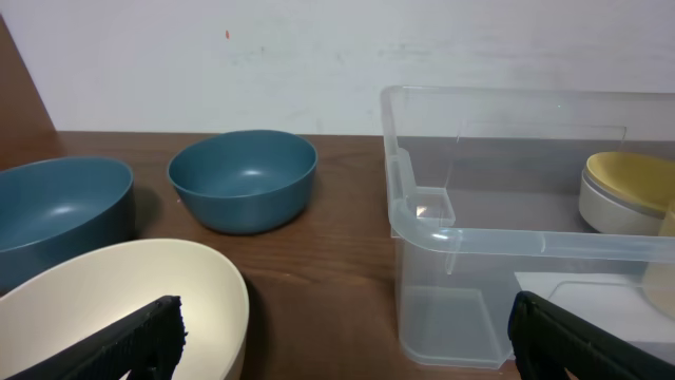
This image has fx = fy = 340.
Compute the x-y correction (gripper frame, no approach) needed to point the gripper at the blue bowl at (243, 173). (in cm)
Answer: left by 13.3 cm, down by 11.5 cm
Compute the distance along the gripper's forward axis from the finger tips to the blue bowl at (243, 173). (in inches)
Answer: roughly 14.3 in
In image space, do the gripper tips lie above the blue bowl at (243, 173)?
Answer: no
